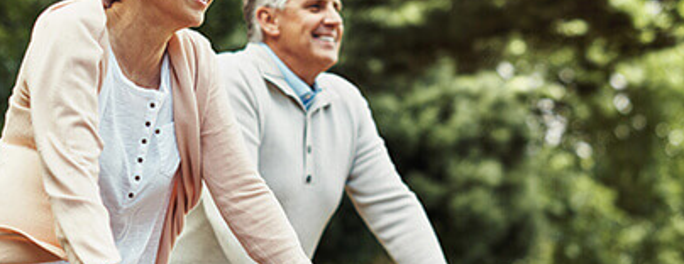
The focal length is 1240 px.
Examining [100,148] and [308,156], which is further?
[308,156]

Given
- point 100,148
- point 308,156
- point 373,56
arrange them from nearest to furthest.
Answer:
point 100,148 < point 308,156 < point 373,56

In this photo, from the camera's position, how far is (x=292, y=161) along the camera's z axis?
3.63 m

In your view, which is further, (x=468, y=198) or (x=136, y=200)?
(x=468, y=198)

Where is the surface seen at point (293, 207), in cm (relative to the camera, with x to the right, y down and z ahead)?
(-14, 22, 364)

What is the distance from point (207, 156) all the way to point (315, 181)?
91cm

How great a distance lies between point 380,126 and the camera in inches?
577

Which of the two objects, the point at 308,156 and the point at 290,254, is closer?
the point at 290,254

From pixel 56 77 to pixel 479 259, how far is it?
50.5 feet

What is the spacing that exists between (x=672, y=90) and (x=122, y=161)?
56.2 ft

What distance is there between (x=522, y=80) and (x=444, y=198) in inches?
80.1

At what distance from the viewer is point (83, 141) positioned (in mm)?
2333

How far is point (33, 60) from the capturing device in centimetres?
239

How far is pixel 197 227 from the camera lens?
3.41 metres

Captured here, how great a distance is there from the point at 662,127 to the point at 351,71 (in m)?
8.21

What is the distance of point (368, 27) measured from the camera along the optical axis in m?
12.1

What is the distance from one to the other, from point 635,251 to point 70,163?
1931cm

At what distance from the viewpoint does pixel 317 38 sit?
12.2 feet

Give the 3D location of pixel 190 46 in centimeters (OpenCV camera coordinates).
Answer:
(-33, -19, 274)

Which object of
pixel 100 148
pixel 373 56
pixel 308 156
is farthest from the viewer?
pixel 373 56

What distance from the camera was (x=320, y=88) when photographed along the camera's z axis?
148 inches

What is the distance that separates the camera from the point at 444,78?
52.4ft

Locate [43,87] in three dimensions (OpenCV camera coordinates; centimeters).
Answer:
(-56, -8, 235)
